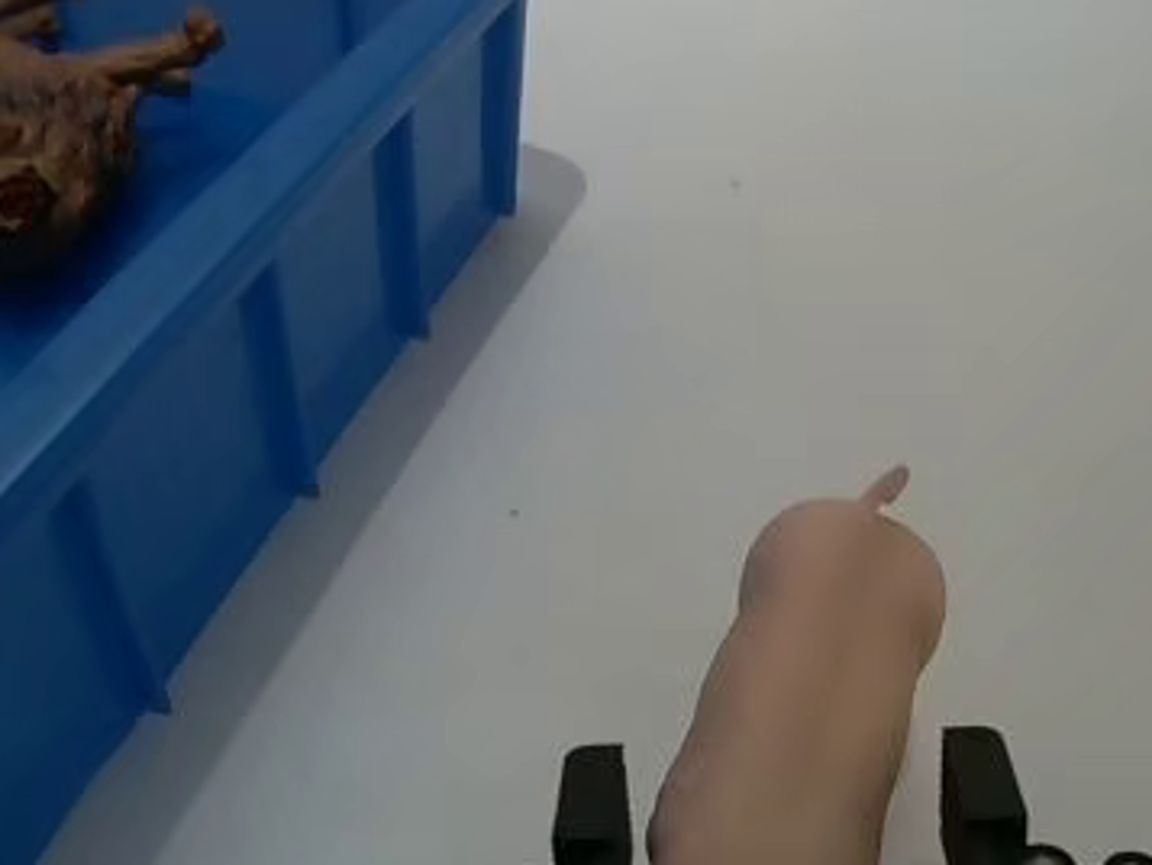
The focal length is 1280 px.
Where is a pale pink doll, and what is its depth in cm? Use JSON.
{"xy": [795, 737], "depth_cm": 15.6}
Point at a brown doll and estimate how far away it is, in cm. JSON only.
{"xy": [11, 117], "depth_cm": 23.1}
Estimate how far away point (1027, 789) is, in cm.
20.9
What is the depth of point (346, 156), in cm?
18.8
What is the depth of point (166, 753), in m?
0.19
